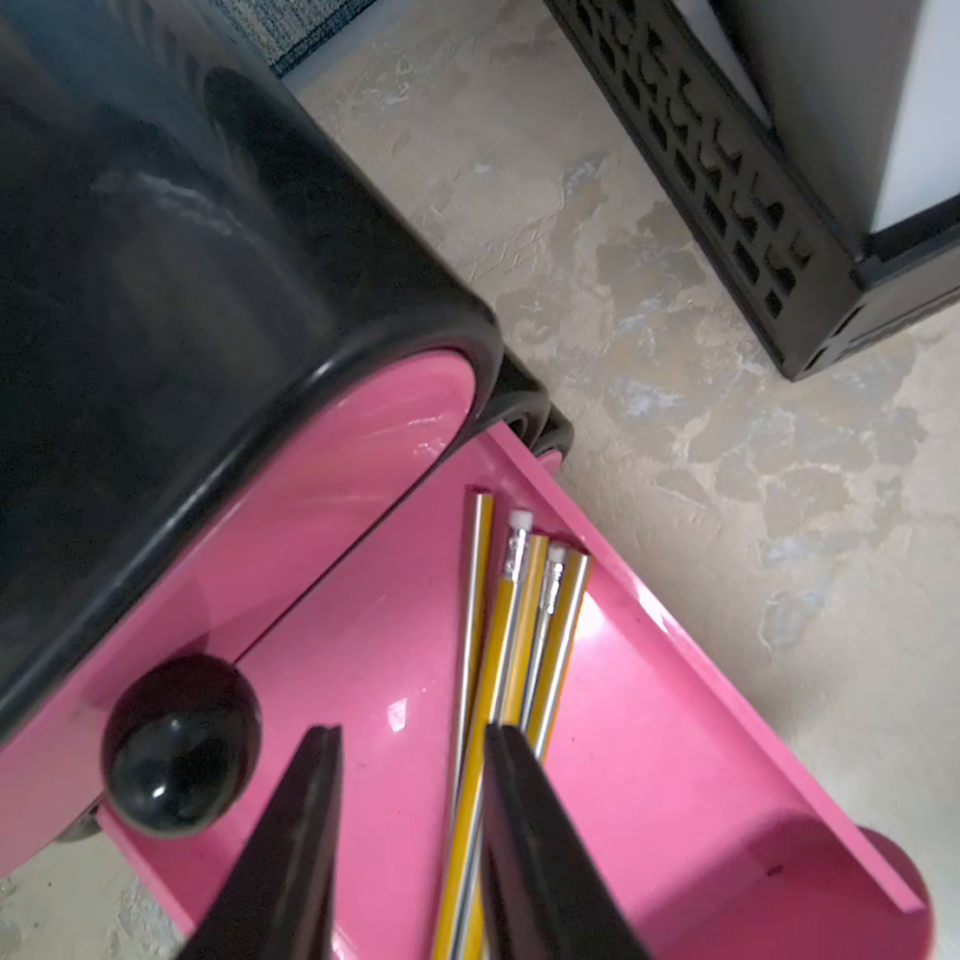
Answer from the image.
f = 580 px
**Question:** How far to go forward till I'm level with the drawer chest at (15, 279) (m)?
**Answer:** about 0.049 m

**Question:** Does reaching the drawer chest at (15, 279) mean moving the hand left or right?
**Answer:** left

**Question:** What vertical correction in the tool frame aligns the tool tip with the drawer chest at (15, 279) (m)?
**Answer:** 0.061 m up

